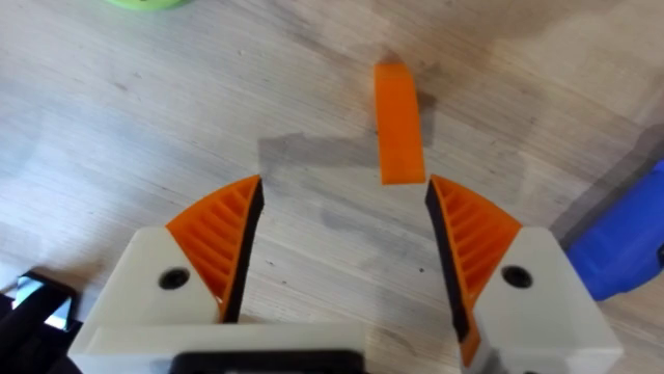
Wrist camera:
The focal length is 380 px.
the surface at (x=492, y=300) distance from the table at (x=342, y=208)	17.7 cm.
estimated depth of the surface at (x=502, y=116)	24.7 cm.
camera-nearest of the table at (x=342, y=208) and the surface at (x=444, y=330)	The table at (x=342, y=208).
viewer distance to the surface at (x=492, y=300)	11.0 cm.
closer: the surface at (x=128, y=105) or the surface at (x=5, y=220)	The surface at (x=128, y=105).
straight-line distance the surface at (x=444, y=330) to the surface at (x=359, y=219)	13.2 cm.
the surface at (x=648, y=292) to the surface at (x=128, y=105) straight line	41.4 cm.
the surface at (x=359, y=219) range from camera	28.5 cm.
